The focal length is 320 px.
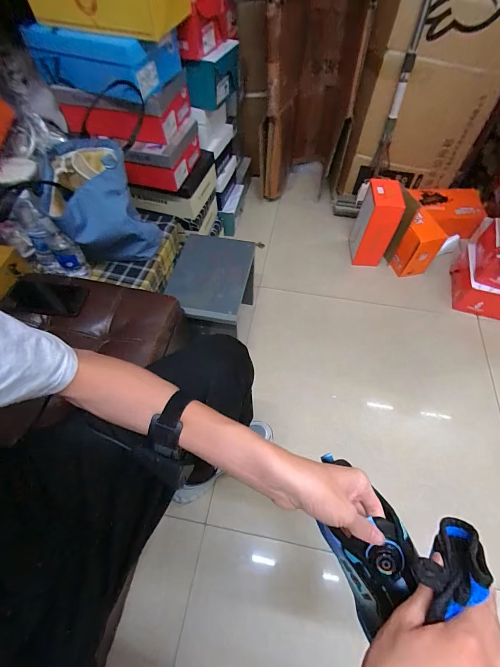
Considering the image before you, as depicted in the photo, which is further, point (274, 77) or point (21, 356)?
point (274, 77)

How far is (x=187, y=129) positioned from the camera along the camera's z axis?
96.8 centimetres

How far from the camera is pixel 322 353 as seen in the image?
3.422 ft

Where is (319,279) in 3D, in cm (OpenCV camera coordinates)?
(27.8, -21.5, 127.0)

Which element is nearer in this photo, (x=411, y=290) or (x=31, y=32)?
(x=31, y=32)

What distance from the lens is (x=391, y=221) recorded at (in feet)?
3.64

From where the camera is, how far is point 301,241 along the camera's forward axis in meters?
1.39

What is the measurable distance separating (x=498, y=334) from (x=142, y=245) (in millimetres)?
1200

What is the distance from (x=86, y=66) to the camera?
2.641 feet

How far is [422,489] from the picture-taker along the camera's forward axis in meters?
0.87

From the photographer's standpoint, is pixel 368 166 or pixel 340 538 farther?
pixel 368 166

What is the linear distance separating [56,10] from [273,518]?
1335mm

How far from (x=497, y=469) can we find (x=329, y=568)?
0.55m

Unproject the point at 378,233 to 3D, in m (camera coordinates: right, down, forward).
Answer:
(0.467, -0.363, 1.161)

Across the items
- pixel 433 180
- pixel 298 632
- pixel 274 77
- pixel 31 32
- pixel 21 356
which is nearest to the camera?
pixel 21 356

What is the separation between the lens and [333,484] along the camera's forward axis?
318 millimetres

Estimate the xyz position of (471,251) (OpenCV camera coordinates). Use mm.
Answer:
(792, -293, 1145)

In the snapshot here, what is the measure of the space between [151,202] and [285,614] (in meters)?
1.21

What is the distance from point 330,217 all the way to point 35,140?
1.11m

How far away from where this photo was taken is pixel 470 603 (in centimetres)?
26.1

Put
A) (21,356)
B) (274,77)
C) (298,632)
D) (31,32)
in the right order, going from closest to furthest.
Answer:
(21,356)
(298,632)
(31,32)
(274,77)

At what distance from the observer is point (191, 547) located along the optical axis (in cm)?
78.3

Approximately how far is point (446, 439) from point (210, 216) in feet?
3.48
